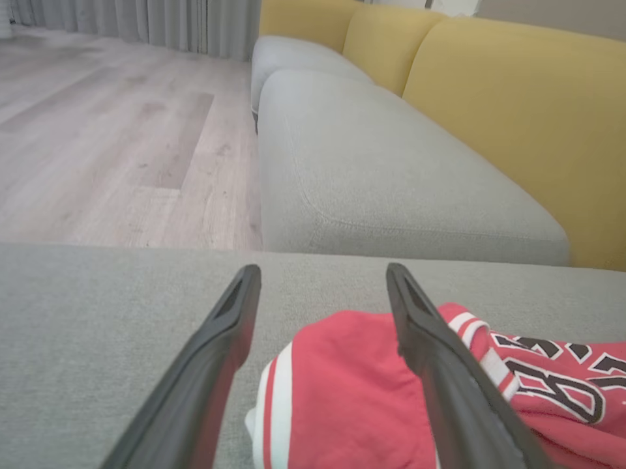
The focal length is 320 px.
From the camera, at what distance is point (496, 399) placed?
0.190ft

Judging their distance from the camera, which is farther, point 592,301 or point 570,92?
point 570,92

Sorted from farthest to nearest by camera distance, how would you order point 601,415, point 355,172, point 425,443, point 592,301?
point 355,172 → point 592,301 → point 601,415 → point 425,443

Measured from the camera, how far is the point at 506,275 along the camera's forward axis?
37.2cm

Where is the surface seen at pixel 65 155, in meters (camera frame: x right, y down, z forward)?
(-0.867, -0.278, 1.123)

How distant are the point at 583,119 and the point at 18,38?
3501mm

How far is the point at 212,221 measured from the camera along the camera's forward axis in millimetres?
976

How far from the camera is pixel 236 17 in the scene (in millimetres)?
3028

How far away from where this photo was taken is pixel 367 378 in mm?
147

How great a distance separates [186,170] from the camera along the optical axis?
3.952 ft

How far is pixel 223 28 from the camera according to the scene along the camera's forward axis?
3.065m

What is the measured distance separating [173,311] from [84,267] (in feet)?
0.322

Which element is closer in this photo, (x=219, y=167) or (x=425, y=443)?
(x=425, y=443)

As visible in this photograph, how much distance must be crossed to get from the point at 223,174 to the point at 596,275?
1137 mm

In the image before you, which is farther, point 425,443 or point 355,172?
point 355,172

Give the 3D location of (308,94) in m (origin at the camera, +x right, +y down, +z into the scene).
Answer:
(-0.012, -0.417, 0.960)

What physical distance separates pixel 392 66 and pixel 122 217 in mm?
1372

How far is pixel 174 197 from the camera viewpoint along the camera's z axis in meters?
1.040

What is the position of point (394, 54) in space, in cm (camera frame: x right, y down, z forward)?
(39.7, -87.4, 155.3)

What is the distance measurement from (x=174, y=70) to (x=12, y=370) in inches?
106.64

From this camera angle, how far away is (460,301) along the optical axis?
0.993ft

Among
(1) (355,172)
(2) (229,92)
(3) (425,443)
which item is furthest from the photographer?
(2) (229,92)

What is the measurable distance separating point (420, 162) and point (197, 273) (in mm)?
506
